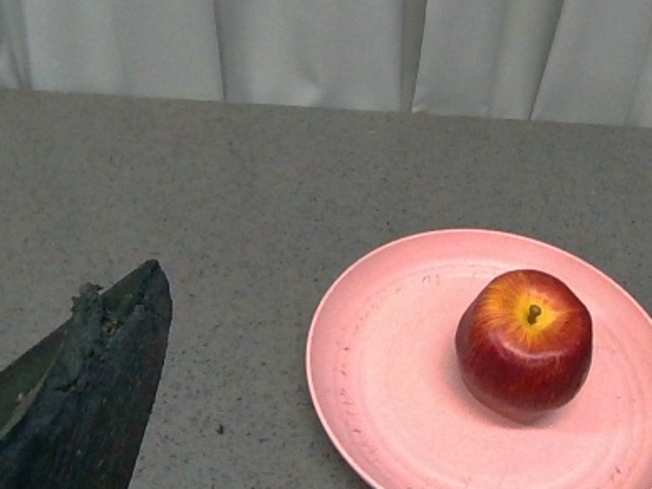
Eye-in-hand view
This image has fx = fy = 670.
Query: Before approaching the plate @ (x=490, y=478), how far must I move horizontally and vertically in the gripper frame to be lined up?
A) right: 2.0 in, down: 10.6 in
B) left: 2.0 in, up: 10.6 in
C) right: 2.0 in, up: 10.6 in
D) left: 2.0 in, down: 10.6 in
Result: A
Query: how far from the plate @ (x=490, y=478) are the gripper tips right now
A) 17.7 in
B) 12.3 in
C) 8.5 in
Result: B
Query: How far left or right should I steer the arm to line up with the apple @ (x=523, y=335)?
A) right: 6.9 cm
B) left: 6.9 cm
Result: A
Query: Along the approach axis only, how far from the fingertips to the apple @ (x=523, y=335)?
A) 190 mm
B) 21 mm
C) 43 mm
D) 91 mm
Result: A
